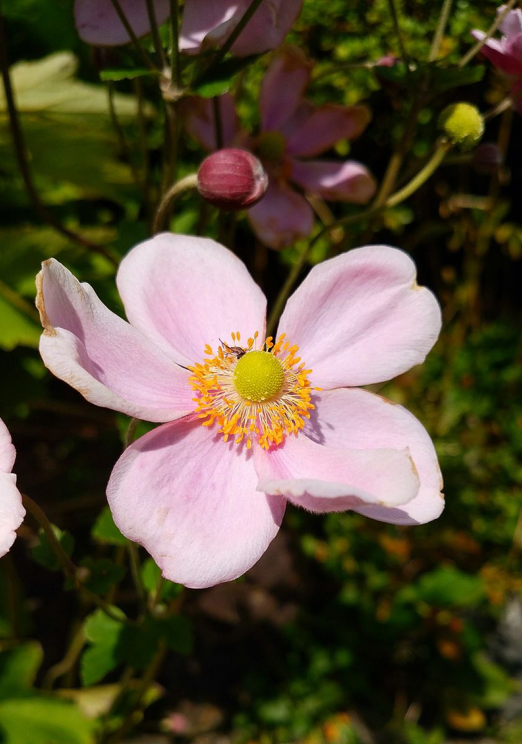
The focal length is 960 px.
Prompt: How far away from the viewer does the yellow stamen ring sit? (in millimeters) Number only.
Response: 163

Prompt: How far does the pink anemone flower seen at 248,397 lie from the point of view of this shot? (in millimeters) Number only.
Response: 164

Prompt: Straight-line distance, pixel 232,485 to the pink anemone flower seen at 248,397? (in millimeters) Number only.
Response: 16

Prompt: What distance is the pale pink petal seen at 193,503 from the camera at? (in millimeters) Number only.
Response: 152

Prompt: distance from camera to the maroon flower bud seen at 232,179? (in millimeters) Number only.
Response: 158

